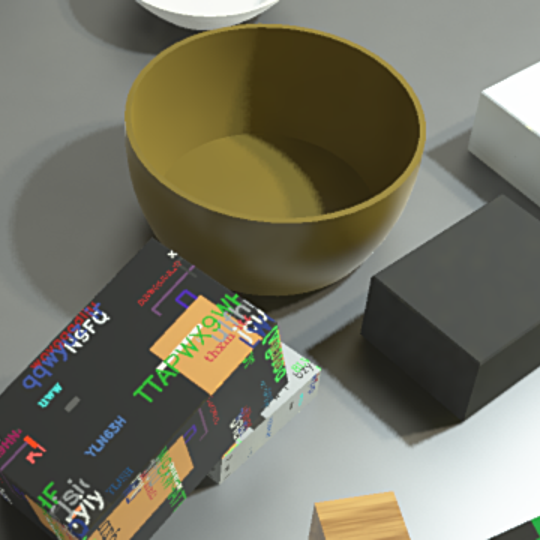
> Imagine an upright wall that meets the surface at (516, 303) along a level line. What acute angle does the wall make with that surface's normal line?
Roughly 0°.
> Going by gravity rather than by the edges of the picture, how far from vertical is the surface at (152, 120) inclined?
Roughly 11°.
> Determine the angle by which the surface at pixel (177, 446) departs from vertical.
Roughly 0°.
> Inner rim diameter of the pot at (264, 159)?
Roughly 11.4 cm.
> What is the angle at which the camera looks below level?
Roughly 47°.
